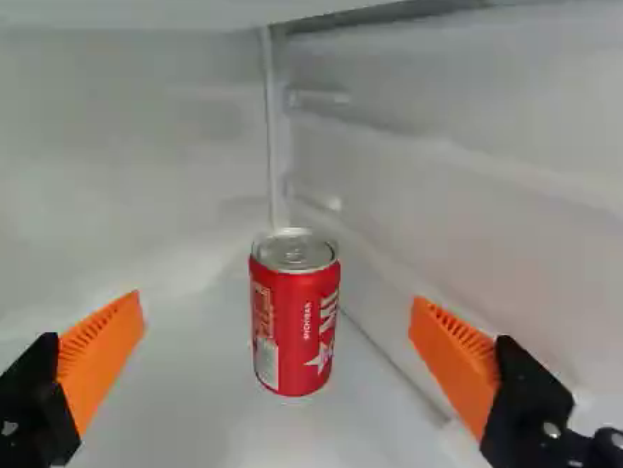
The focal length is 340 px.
the red can at (293,263) width: 5 centimeters.
the red can at (293,263) → the fridge at (89,79) length: 22 centimeters.
the red can at (293,263) longest visible dimension: 11 centimeters.
distance camera to the fridge: 26 centimeters.
